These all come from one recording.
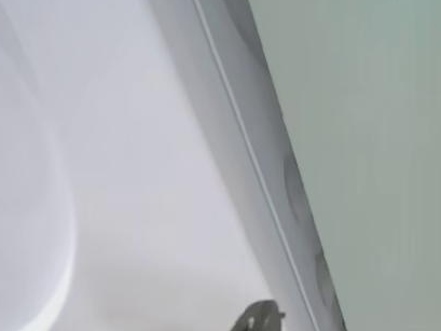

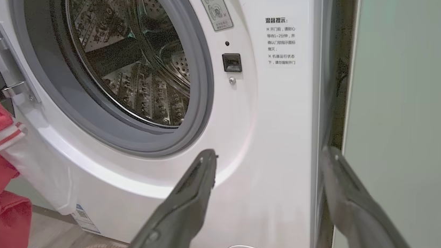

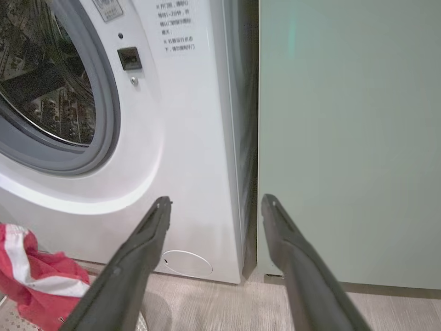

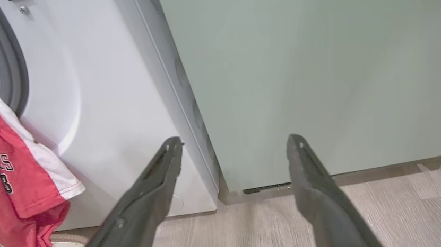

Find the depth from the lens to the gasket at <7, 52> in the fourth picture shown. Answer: 292 mm
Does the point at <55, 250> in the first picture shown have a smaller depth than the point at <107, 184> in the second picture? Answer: yes
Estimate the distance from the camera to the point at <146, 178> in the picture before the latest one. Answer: 343 mm
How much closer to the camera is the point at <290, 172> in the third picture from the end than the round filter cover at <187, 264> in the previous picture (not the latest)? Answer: 128 mm
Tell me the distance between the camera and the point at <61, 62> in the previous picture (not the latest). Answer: 585 mm
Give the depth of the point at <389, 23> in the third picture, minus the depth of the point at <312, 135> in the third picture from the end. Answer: -125 mm
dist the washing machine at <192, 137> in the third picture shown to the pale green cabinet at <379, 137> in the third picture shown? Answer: 202 mm
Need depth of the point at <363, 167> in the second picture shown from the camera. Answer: 296 mm
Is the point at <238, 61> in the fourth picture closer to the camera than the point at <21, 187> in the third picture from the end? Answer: yes
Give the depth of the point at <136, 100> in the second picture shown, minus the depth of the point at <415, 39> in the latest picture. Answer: 421 mm
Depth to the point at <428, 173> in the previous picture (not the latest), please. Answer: 253 mm
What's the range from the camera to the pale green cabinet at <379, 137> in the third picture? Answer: 236 mm
